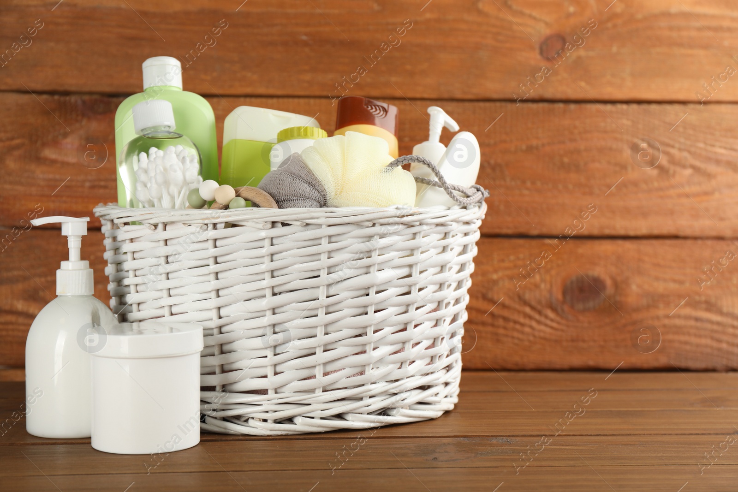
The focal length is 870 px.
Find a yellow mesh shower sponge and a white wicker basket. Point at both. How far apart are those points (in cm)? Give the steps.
Yellow mesh shower sponge: at (360, 171), depth ≈ 67.9 cm
White wicker basket: at (304, 306), depth ≈ 65.3 cm
Gap in the image plane ≈ 11.2 cm
Depth gap = 67.9 - 65.3 = 2.6 cm
Total distance = sqrt(gap in the image plane^2 + depth gap^2) = sqrt(11.2^2 + 2.6^2) = 11.5 cm
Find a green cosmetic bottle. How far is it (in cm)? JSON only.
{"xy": [184, 116], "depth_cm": 74.8}
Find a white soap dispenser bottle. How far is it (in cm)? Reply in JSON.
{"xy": [66, 344], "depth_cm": 66.9}
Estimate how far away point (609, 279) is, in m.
0.953
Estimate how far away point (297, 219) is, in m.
0.647
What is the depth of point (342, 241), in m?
0.654
